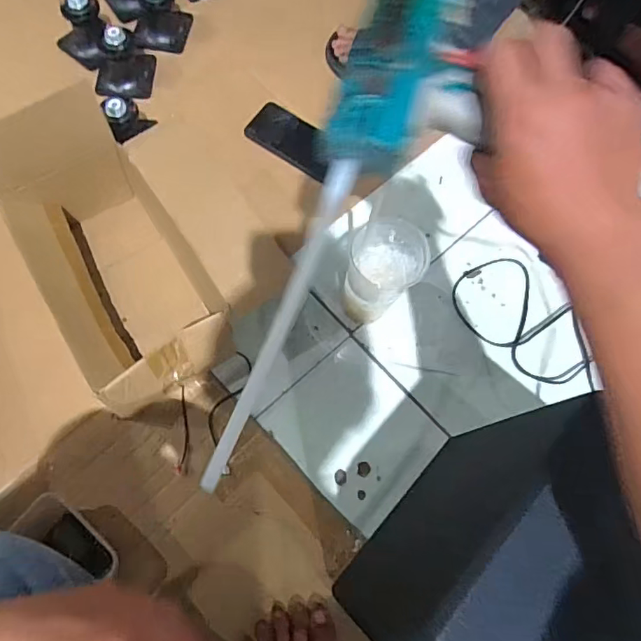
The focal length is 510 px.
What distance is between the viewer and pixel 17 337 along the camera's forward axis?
635mm

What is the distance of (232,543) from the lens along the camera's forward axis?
0.615 meters

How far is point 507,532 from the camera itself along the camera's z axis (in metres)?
0.353

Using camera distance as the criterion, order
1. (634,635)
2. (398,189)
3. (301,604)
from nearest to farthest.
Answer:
(634,635)
(301,604)
(398,189)

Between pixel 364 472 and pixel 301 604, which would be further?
pixel 364 472

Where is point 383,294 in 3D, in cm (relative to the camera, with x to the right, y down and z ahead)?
(8.2, -3.3, 68.1)

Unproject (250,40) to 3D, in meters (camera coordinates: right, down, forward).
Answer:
(-0.130, -0.508, 0.921)

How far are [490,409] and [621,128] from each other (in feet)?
1.548

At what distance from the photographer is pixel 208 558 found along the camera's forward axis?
60.5 cm

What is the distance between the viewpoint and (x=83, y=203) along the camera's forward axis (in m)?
0.723

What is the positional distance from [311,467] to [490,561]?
34.1 centimetres

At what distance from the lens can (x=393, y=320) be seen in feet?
2.443

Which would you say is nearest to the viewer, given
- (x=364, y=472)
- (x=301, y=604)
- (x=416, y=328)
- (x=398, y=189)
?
(x=301, y=604)

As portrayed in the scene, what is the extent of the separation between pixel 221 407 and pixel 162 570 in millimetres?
211

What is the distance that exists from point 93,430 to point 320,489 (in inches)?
12.12

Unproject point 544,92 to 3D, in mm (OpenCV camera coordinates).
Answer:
(126, -129, 306)

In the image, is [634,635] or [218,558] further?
[218,558]

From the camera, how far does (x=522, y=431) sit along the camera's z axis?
0.556 metres

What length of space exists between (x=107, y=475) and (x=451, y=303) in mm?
534

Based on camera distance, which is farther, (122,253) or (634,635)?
(122,253)

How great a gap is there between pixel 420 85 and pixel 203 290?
1.488ft

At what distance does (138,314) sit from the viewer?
0.694 meters

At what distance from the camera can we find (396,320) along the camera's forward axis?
2.445 ft
